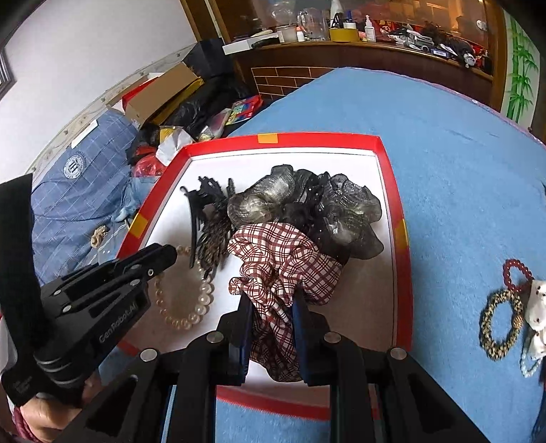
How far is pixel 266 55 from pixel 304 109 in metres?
0.732

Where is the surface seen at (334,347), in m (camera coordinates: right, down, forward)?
(0.022, 0.044, 0.066)

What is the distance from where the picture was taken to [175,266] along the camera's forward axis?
193 mm

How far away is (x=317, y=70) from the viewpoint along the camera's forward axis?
28.01 inches

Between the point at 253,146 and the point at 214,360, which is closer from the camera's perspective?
the point at 214,360

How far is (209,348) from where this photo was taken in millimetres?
65

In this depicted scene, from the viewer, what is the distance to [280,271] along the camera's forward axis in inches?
4.32

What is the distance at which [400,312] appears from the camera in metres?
0.120

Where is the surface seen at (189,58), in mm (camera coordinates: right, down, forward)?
(-484, -977, 957)

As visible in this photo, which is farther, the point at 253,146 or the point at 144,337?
the point at 253,146

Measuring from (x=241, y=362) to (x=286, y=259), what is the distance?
5.9cm

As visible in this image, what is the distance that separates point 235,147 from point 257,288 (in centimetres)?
22.1

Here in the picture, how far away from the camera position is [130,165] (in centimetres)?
88.9

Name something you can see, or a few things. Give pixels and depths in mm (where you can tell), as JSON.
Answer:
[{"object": "tray", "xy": [392, 192], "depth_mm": 175}, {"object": "gold-and-black bracelet", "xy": [502, 320]}, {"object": "white spotted scrunchie", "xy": [541, 313]}, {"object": "red-and-white plaid scrunchie", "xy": [285, 263], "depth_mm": 110}, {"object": "red bead bracelet", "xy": [513, 274]}, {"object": "grey gauzy scrunchie", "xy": [310, 203], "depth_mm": 132}]

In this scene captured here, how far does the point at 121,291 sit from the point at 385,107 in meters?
0.438

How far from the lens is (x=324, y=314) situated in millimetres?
141

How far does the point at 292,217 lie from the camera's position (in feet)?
0.422

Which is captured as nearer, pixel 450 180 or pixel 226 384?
pixel 226 384
